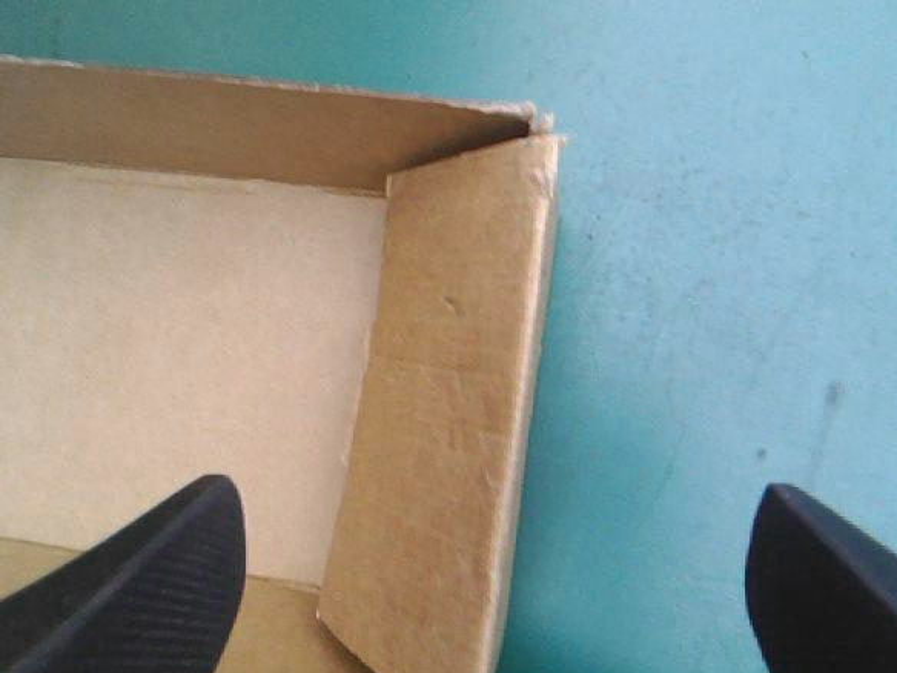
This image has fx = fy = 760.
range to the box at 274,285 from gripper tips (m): 0.247
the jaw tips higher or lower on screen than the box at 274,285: lower
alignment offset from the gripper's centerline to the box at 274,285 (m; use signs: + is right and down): -0.099, 0.028
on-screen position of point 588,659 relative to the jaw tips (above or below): below
